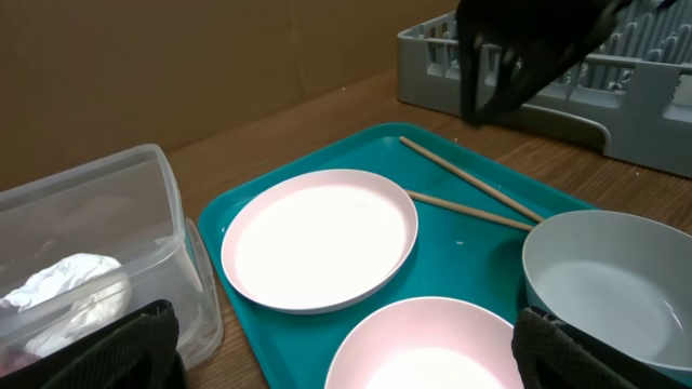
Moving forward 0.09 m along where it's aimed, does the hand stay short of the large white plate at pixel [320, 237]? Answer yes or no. Yes
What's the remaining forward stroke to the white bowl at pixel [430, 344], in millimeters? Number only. 91
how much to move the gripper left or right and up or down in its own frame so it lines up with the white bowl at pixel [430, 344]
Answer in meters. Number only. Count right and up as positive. 0.055, -0.114
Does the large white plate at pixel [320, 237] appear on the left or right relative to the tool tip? left
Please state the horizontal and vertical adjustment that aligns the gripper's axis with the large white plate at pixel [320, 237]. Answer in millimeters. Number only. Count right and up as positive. -26, -117
